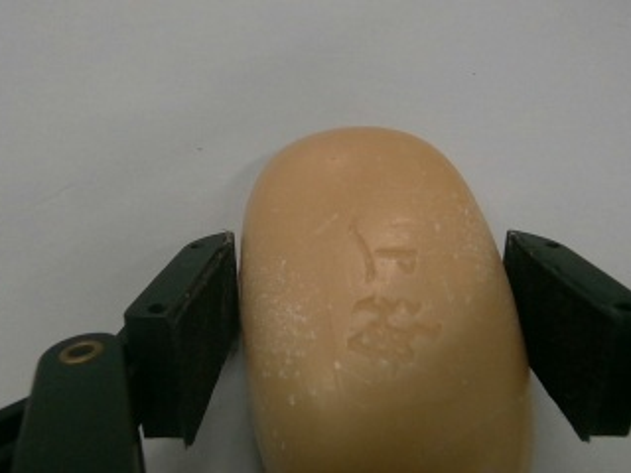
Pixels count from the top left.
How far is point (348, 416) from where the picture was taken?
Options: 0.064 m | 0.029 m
0.064 m
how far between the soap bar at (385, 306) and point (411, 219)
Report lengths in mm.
18 mm
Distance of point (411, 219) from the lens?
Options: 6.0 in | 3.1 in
3.1 in
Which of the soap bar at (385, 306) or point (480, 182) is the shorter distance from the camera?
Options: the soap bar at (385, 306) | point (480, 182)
the soap bar at (385, 306)
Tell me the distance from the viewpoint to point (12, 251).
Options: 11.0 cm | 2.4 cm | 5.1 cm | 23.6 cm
11.0 cm
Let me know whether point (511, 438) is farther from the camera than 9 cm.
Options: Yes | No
No
